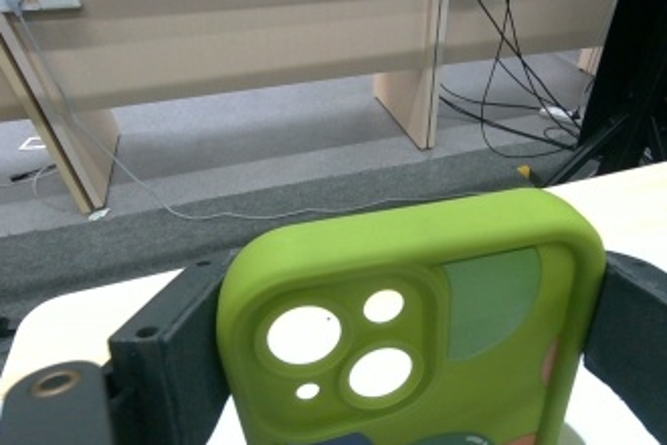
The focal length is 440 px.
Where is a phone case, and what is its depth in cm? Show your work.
Pixel: (403, 320)
Endpoints: (219, 336), (583, 336)
Size in the image = 583 - 219 = 364 px
Actual size ≈ 7.0 cm
Distance from the camera = focal length * actual size / size in the image = 440 * 7.0 / 364 = 8.5 cm
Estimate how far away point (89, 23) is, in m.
1.14
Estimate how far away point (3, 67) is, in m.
1.11
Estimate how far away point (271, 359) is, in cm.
7.7
